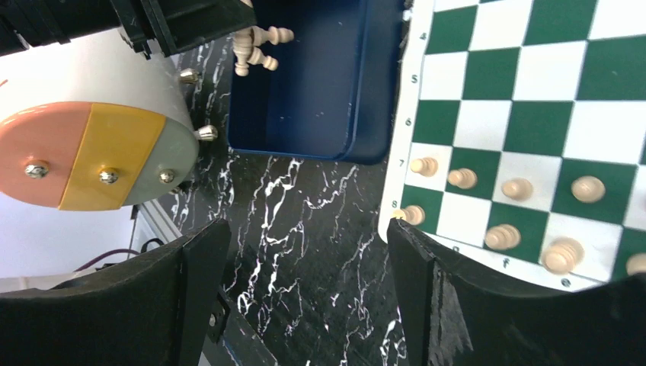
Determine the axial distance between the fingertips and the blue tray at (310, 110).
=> 0.223m
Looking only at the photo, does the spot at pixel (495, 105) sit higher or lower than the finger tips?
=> higher
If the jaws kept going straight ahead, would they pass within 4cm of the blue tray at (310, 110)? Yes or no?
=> no
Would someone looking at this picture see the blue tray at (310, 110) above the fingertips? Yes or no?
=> yes
